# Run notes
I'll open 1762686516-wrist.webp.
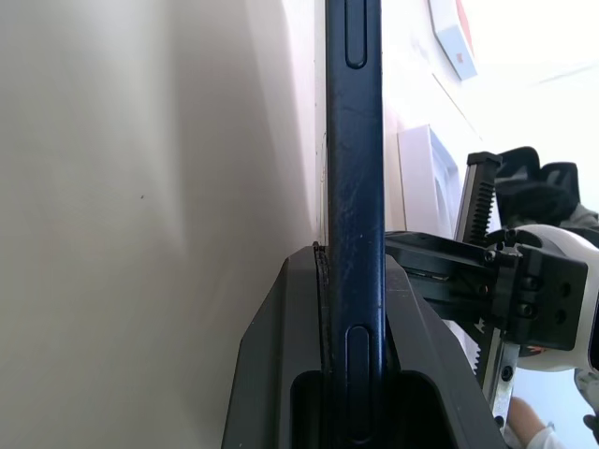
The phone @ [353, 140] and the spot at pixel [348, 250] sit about 18 mm from each other.
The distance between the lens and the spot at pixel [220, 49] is 136 mm.
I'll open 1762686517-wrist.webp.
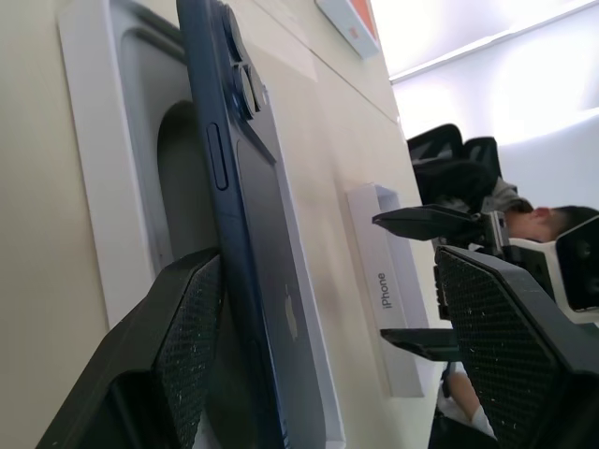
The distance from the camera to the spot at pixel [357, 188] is 340 mm.
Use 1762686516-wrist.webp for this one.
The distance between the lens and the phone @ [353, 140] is 62 mm.
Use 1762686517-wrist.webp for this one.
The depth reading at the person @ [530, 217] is 1035 mm.
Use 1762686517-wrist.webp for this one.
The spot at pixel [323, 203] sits 286 mm from the camera.
